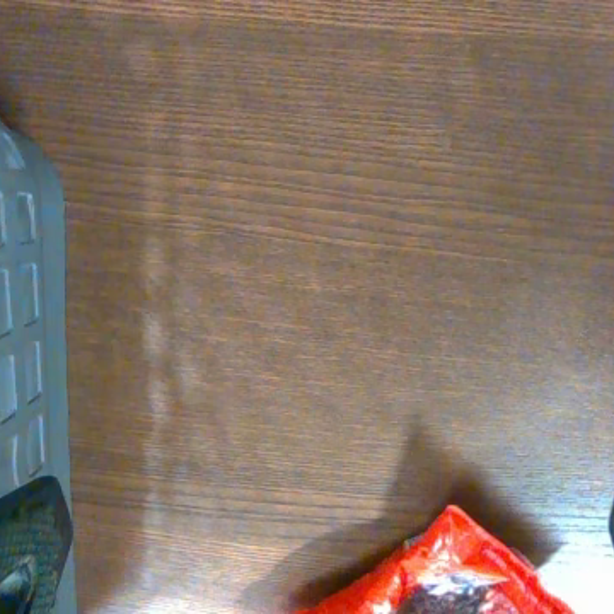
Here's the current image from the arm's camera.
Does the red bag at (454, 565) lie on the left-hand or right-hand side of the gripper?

Right.

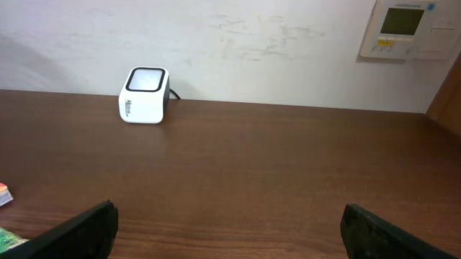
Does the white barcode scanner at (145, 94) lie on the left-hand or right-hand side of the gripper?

Left.

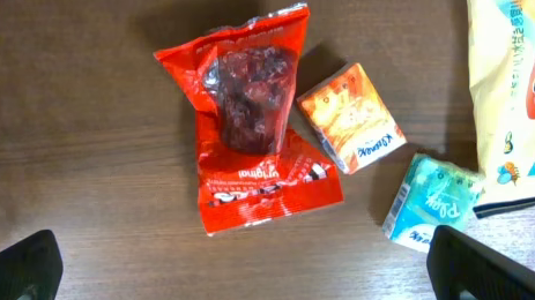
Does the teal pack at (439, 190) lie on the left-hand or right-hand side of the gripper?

Right.

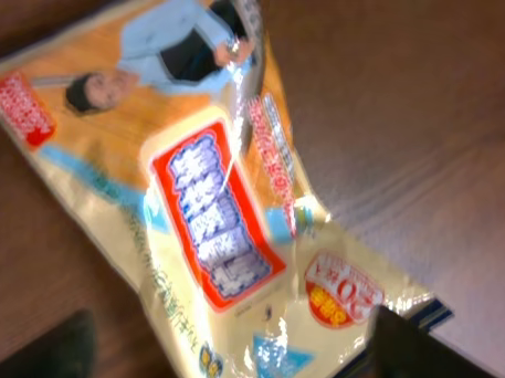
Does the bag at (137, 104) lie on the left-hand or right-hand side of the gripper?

Left.

